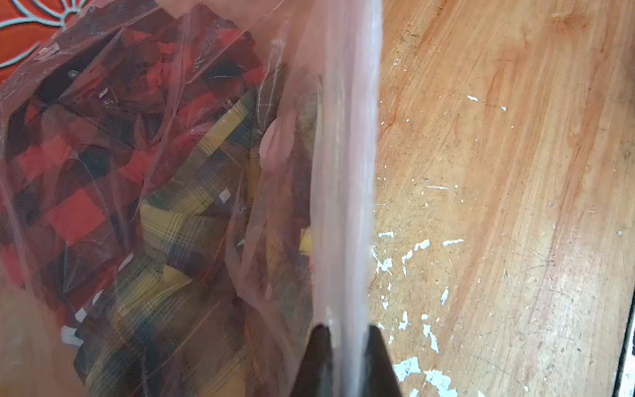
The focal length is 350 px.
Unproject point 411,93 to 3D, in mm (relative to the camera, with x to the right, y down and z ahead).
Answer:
(105, -109, 366)

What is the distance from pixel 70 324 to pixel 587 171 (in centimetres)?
50.7

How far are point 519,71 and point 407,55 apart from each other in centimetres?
12.2

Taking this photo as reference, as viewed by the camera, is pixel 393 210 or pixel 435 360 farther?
pixel 393 210

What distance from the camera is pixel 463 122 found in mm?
346

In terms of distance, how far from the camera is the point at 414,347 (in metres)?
0.309

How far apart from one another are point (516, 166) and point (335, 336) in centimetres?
30.4

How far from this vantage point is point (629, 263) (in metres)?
0.286

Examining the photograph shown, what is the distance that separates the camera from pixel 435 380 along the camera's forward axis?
30.0 cm

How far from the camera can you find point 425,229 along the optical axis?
32.9 cm

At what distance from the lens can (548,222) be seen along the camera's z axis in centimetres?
30.7

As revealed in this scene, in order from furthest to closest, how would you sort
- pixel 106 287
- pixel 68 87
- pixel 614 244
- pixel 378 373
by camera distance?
pixel 68 87
pixel 106 287
pixel 614 244
pixel 378 373

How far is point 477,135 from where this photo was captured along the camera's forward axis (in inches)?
13.35

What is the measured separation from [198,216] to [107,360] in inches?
5.27

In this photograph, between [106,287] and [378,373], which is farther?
[106,287]

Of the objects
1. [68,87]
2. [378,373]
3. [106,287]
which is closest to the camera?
[378,373]

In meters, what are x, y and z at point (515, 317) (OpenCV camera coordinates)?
(0.169, 0.093, 0.297)

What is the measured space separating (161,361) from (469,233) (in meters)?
0.297

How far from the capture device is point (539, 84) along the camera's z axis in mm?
338

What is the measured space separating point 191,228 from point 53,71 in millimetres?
293

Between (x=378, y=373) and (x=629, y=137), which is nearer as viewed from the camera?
(x=378, y=373)

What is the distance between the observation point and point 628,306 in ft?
0.920

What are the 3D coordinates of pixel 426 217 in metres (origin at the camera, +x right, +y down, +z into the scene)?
(0.106, 0.016, 0.332)
